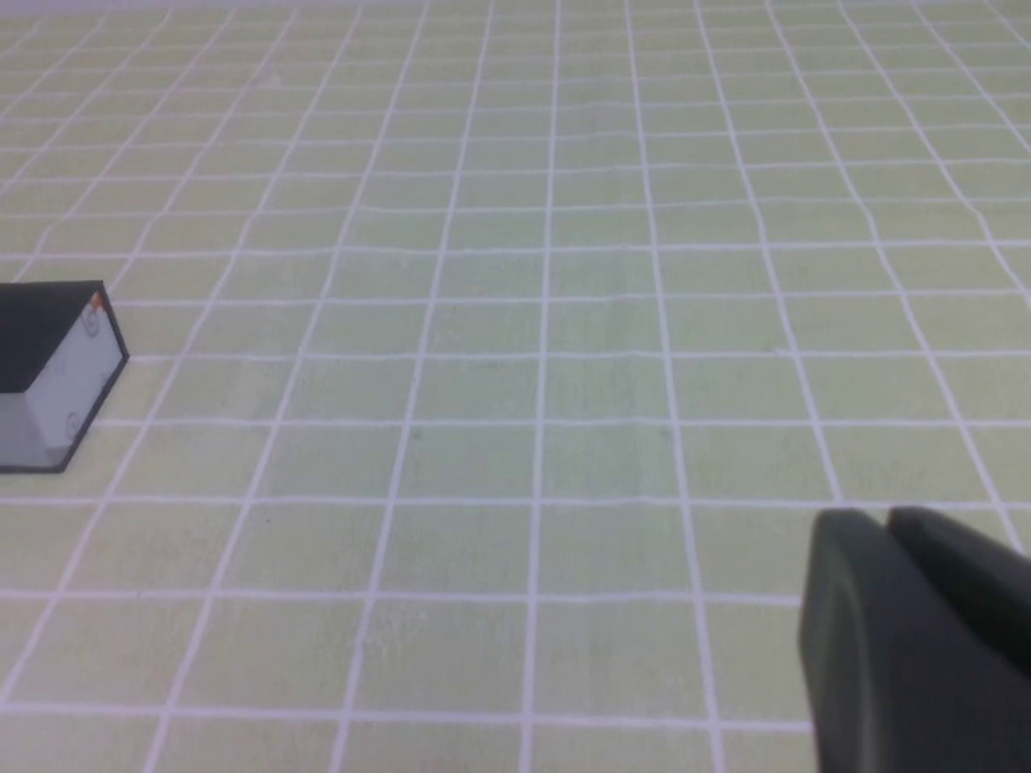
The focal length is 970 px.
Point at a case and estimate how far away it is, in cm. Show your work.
Position in the image: (57, 379)
Edges: (64, 282), (64, 467)
Apparent size = 467 - 282 = 185 px
Real size ≈ 6.9 cm
Distance = focal length * real size / apparent size = 970 * 6.9 / 185 = 36.2 cm
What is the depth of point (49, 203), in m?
0.493
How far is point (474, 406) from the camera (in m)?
0.358
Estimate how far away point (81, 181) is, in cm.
51.0
